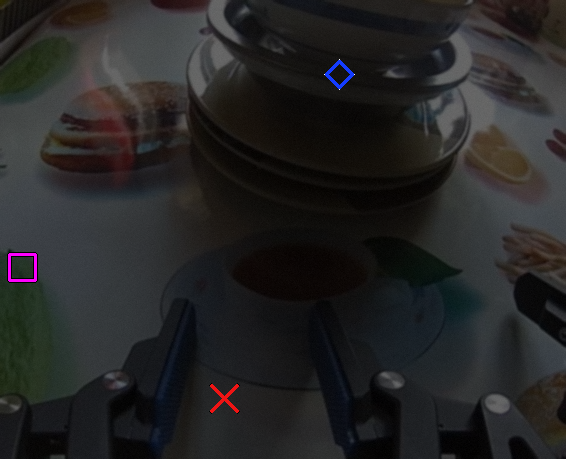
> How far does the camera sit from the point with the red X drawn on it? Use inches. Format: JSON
{"estimate_in": 4.4}
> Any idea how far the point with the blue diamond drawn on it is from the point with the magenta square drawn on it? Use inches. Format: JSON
{"estimate_in": 6.0}
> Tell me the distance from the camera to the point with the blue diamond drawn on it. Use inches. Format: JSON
{"estimate_in": 4.8}
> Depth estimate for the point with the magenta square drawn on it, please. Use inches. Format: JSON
{"estimate_in": 5.2}
